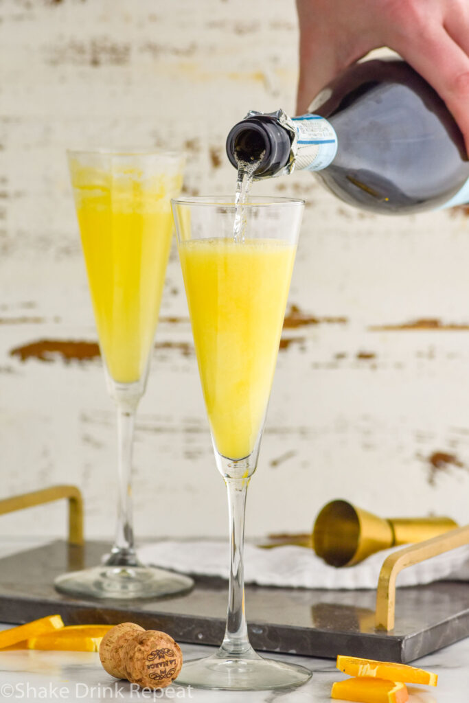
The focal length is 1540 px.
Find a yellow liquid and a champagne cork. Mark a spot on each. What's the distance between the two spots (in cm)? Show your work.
Yellow liquid: at (236, 329), depth ≈ 69.6 cm
Champagne cork: at (141, 655), depth ≈ 69.0 cm
Offset across the image ≈ 15.3 cm
Depth offset = 69.6 - 69.0 = 0.6 cm
Straight-line distance = √(offset across the image² + depth offset²) = √(15.3² + 0.6²) = 15.3 cm
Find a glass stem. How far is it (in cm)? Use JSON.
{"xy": [237, 569], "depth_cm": 70.9}
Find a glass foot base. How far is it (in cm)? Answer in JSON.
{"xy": [123, 582], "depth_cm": 84.9}
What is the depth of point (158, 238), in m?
0.873
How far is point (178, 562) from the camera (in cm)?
90.3
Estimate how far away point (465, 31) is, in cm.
80.5
